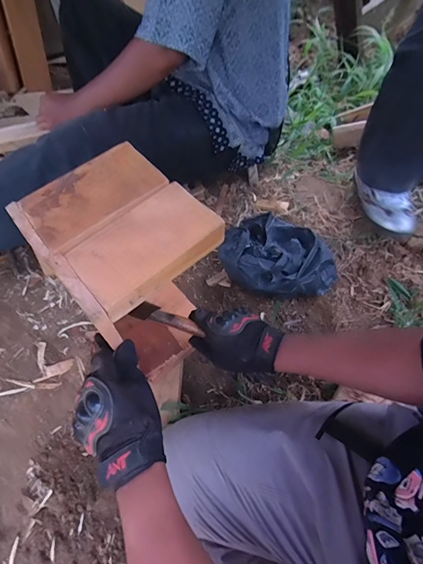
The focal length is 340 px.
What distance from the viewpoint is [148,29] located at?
2.213 ft

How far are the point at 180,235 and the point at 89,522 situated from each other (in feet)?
1.95

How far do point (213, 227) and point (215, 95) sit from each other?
54.8 cm

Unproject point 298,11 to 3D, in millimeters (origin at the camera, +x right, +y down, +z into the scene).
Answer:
(510, -1592, 2033)

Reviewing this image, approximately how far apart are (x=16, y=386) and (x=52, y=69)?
1.69m

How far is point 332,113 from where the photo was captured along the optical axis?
112.7cm

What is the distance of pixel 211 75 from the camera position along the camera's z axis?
784 mm

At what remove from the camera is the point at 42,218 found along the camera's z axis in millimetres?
395

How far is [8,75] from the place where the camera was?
4.964 ft

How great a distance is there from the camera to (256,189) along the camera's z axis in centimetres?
102.7

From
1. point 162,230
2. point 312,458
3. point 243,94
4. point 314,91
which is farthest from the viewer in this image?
point 314,91

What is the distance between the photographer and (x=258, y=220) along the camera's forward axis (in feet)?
2.95

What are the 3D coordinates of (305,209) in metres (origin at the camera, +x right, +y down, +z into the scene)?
(0.256, -0.199, 0.940)

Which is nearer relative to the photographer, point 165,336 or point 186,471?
point 186,471

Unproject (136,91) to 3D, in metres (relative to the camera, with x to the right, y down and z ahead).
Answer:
(-0.156, -0.393, 0.713)

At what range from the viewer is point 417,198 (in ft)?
2.78

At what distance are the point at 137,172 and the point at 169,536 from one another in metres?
0.39

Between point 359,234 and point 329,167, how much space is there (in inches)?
11.59

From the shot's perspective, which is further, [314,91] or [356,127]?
[314,91]

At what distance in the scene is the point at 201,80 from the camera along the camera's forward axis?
2.616 feet

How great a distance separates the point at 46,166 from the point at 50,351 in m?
0.39

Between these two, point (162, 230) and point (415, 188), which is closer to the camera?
point (162, 230)

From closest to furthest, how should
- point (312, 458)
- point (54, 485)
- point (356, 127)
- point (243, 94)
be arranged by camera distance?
point (312, 458), point (54, 485), point (243, 94), point (356, 127)
